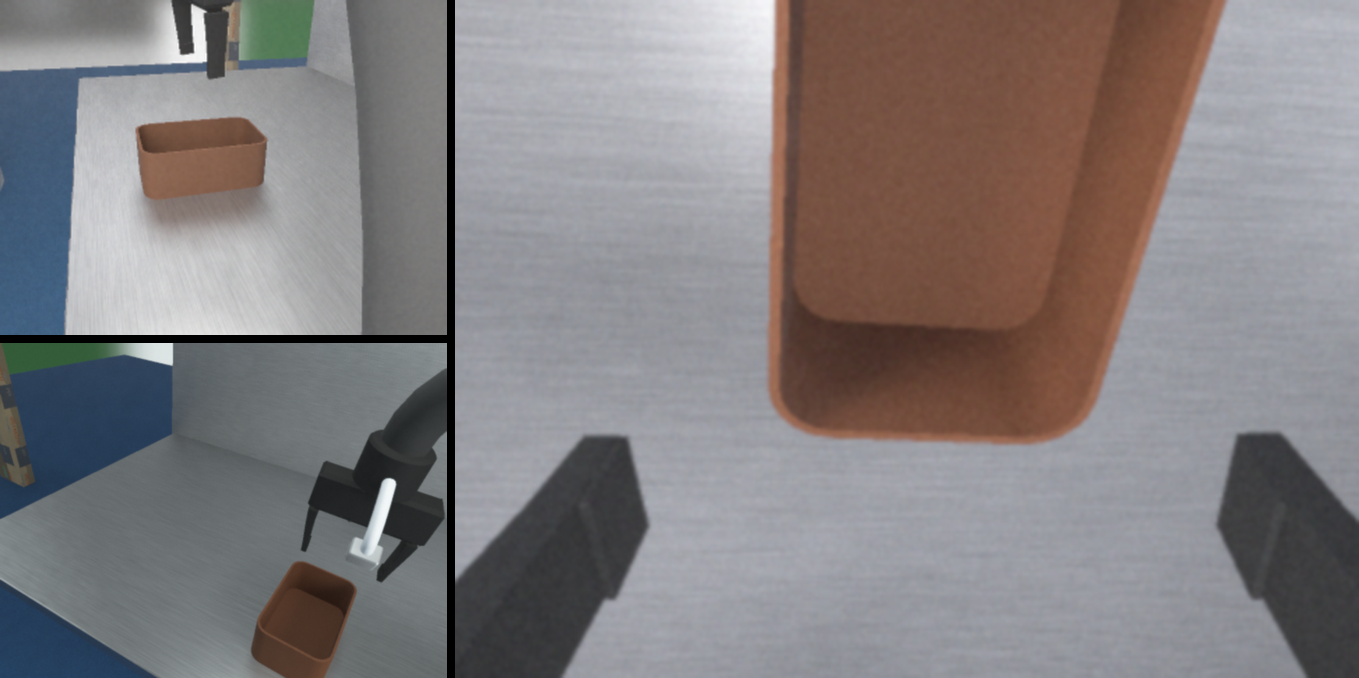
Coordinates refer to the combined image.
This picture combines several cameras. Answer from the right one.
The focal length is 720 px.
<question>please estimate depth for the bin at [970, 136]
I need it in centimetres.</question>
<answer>Roughly 28.4 cm from the viewpoint.</answer>
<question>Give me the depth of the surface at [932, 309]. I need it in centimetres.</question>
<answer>It's 33.5 cm away.</answer>
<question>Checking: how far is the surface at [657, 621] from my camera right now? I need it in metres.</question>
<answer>It's roughly 0.471 m from the lens.</answer>
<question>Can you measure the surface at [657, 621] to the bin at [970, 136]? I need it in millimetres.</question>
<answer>Roughly 365 mm.</answer>
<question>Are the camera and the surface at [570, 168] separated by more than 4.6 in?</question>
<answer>Yep.</answer>
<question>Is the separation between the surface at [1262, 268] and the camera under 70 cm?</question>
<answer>Yep.</answer>
